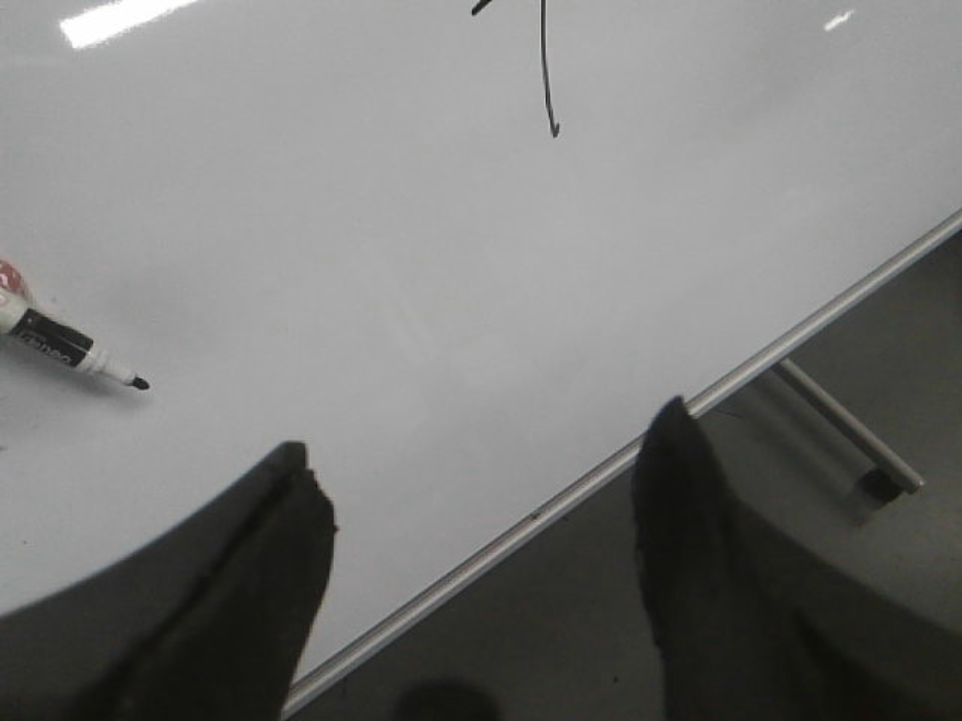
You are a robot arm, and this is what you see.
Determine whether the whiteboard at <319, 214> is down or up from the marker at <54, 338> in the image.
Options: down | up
up
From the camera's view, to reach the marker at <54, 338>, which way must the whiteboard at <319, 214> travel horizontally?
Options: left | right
left
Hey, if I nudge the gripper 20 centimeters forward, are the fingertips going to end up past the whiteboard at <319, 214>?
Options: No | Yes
No
